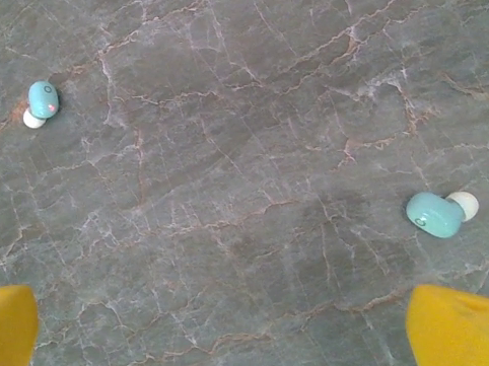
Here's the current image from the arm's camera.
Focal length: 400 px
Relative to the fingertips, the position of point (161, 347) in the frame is lower.
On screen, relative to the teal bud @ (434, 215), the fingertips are lower.
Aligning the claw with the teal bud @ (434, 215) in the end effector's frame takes 8.9 centimetres right and 2.2 centimetres down.
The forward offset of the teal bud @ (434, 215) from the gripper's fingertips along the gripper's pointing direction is 6.7 centimetres.
